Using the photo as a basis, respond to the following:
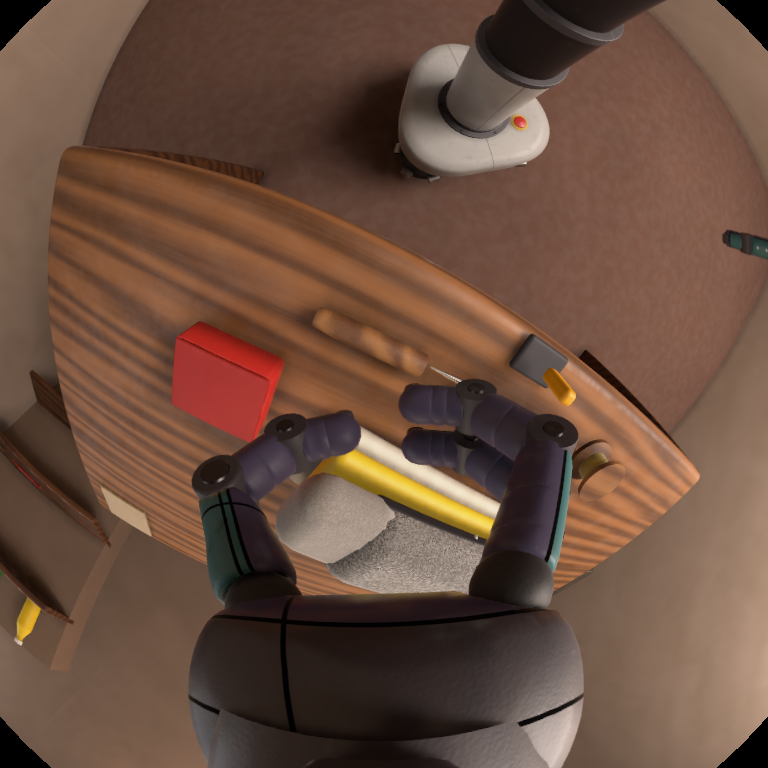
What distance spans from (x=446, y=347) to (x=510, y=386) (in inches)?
4.09

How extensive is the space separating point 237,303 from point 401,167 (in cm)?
81.0

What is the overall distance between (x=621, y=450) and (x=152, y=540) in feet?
6.43

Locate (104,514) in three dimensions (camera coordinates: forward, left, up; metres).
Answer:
(0.875, 1.255, -0.586)

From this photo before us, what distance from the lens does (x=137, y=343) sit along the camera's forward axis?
0.35m

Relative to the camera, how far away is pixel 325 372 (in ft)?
1.21

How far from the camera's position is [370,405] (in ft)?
1.28

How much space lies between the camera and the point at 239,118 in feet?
2.28

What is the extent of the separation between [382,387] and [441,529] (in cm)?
19.8

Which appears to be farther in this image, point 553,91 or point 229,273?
point 553,91

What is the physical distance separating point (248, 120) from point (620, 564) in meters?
2.92

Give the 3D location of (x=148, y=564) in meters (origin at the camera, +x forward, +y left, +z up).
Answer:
(1.048, 1.211, -0.928)

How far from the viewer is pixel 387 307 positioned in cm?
32.4

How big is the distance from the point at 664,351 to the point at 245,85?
2151mm

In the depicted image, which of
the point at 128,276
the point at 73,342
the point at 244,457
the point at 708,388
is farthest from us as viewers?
the point at 708,388

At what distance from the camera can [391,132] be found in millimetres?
749

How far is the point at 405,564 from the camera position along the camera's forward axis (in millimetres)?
301

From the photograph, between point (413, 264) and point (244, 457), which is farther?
point (413, 264)

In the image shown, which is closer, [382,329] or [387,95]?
[382,329]

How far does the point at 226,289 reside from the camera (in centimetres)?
31.4

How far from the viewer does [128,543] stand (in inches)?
41.61

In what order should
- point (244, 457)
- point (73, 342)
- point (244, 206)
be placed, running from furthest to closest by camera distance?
point (73, 342)
point (244, 206)
point (244, 457)

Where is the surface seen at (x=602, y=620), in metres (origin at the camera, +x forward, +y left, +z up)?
(1.167, -1.385, -1.500)
